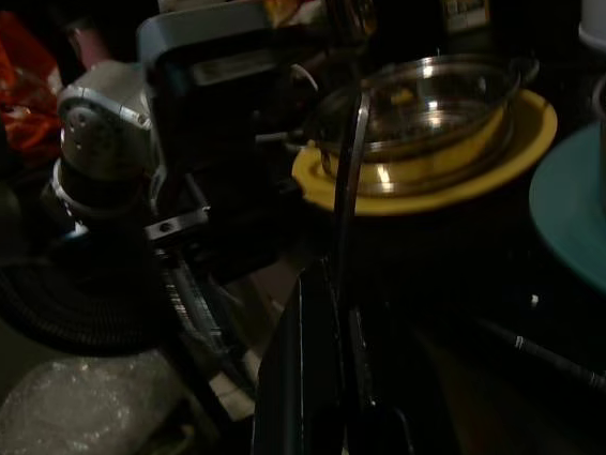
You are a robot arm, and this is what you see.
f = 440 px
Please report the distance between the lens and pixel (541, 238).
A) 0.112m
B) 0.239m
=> B)
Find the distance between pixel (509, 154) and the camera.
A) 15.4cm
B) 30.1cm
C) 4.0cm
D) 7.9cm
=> B)
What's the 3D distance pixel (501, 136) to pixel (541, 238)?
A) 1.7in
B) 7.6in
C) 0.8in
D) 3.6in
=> D)
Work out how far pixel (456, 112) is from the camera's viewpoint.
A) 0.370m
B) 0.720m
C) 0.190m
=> A)
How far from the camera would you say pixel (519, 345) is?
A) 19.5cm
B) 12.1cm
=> A)
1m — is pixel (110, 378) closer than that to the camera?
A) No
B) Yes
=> B)
